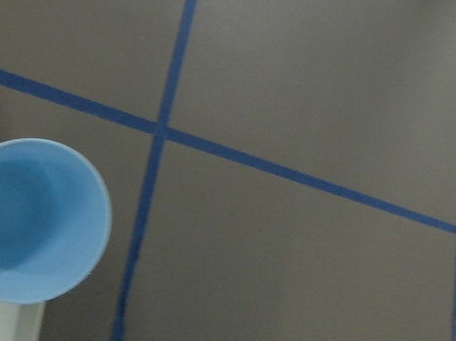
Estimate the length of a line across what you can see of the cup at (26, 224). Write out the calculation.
Real size ~ 7.6 cm
Opposite edges: (26, 138), (26, 303)
Size in pixels = 303 - 138 = 165 px
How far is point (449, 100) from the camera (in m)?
0.57
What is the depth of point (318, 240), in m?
0.43
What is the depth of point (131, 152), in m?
0.34
